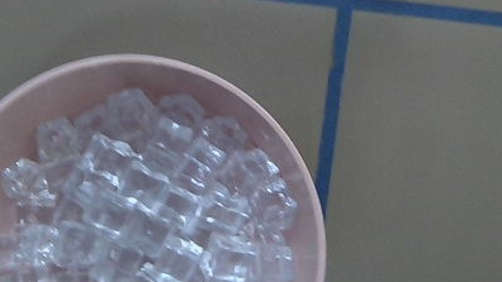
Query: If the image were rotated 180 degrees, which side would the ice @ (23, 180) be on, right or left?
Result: right
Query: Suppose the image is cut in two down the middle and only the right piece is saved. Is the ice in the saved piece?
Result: no
